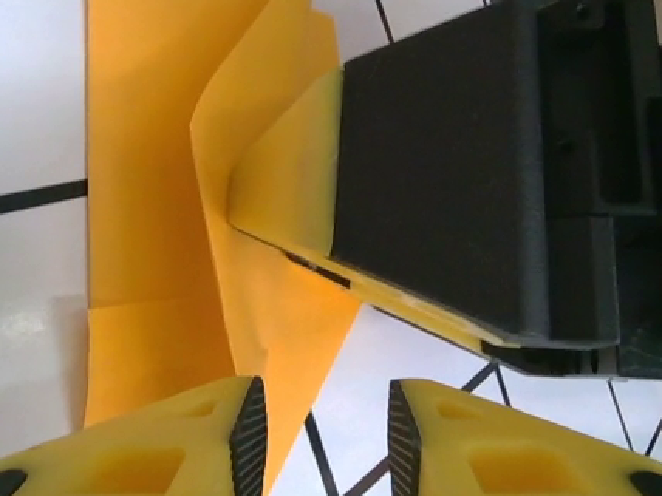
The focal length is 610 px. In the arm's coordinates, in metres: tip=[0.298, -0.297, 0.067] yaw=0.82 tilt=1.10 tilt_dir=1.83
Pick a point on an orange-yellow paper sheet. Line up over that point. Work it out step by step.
Orange-yellow paper sheet: at (200, 56)
Going straight down, the gripper lands at: (131, 413)
Offset right in the picture ≈ 0.007 m
Offset up in the picture ≈ 0.093 m
Picture right, in the arm's axes = (cos(yaw), sin(yaw)) = (cos(0.82), sin(0.82)) = (0.682, 0.731)
Picture up, in the arm's axes = (-sin(yaw), cos(yaw)) = (-0.731, 0.682)
Move = offset right · picture right + offset up · picture up = 0.007 · (0.682, 0.731) + 0.093 · (-0.731, 0.682) = (-0.063, 0.069) m
New position = tip + move = (0.298, -0.297) + (-0.063, 0.069) = (0.235, -0.228) m
Length of the move = √((-0.063)² + 0.069²) = 0.093 m
Lined up to begin with (within 0.02 m)? 0.093 ≥ 0.02, so no
